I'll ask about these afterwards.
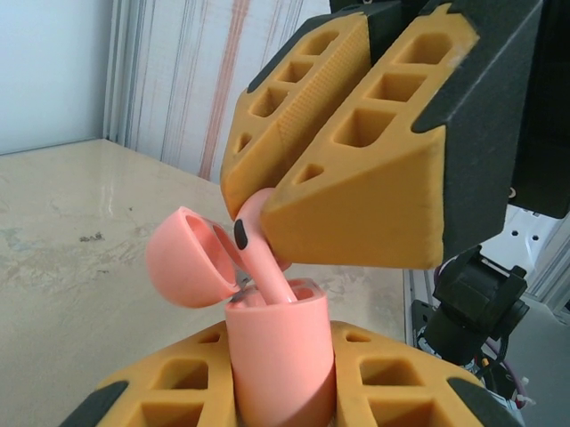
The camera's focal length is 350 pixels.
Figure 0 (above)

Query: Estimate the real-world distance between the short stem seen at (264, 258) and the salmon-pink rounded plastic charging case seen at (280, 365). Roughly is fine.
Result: 2 cm
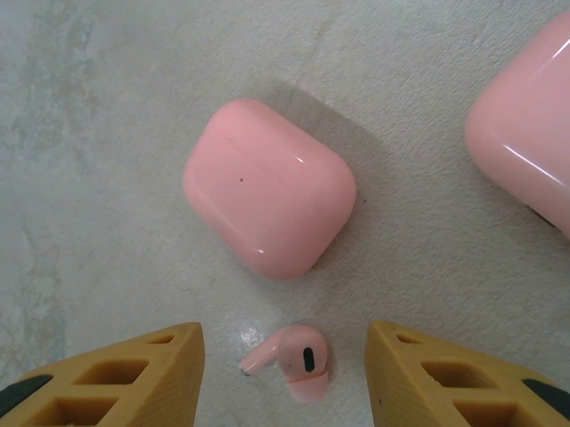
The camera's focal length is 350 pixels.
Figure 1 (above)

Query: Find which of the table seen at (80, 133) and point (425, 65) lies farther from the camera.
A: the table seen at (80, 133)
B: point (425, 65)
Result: A: the table seen at (80, 133)
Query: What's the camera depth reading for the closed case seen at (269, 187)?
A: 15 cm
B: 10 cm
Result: B: 10 cm
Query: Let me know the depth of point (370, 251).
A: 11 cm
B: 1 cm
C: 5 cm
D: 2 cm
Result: A: 11 cm
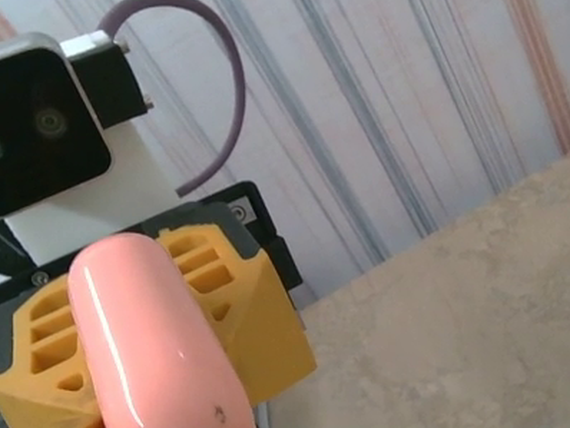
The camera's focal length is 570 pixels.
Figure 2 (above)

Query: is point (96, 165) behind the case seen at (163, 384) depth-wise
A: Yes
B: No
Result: A: Yes
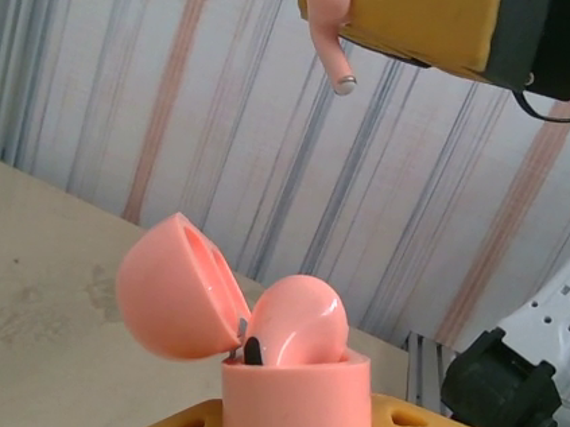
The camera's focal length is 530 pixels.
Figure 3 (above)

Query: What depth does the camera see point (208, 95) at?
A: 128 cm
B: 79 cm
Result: B: 79 cm
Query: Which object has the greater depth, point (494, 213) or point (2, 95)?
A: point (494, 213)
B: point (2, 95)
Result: B: point (2, 95)
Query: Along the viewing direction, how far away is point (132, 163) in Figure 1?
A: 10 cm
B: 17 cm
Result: B: 17 cm
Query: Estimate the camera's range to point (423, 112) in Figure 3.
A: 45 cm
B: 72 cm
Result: B: 72 cm
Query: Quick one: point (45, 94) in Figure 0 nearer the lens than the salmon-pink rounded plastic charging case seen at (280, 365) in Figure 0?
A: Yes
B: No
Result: B: No
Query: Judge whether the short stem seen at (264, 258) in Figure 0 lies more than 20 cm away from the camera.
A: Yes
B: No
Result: B: No
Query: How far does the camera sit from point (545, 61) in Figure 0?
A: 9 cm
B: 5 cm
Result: A: 9 cm
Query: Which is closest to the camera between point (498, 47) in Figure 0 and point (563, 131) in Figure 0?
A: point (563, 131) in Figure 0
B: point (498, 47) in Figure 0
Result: B: point (498, 47) in Figure 0
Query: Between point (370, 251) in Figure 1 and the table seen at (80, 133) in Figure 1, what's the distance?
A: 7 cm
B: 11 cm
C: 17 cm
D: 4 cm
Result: C: 17 cm
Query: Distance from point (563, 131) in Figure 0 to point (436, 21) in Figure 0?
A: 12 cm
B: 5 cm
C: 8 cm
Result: B: 5 cm
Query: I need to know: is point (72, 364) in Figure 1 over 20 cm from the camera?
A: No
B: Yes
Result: A: No
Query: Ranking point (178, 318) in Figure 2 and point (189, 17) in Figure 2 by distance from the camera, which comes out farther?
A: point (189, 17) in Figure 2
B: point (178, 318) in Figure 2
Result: A: point (189, 17) in Figure 2
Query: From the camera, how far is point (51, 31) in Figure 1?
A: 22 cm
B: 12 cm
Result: A: 22 cm
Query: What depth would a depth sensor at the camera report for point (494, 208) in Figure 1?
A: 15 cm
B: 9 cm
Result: B: 9 cm
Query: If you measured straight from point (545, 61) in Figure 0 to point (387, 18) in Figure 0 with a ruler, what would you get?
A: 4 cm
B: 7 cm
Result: A: 4 cm
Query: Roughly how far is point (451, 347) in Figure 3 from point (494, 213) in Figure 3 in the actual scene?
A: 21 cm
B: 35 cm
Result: A: 21 cm
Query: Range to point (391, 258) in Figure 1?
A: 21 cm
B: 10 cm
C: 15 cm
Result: B: 10 cm
